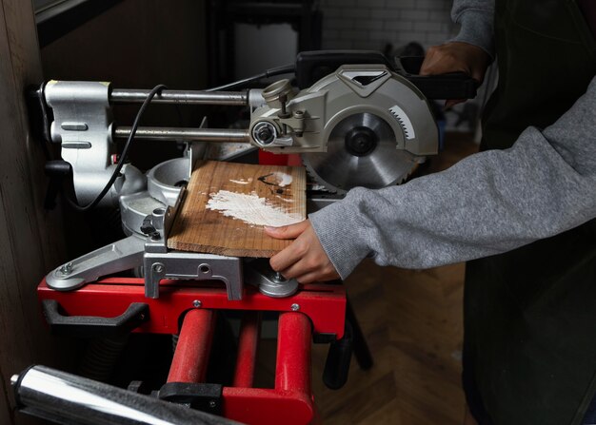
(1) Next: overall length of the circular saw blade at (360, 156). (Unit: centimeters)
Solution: roughly 20.2 centimeters
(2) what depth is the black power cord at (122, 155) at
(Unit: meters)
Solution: roughly 1.618 meters
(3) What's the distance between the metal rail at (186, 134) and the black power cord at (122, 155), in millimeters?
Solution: roughly 125 millimeters
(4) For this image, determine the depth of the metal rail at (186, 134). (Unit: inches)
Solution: roughly 65.4 inches
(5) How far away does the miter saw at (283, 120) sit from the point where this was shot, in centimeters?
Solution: roughly 161.1 centimeters
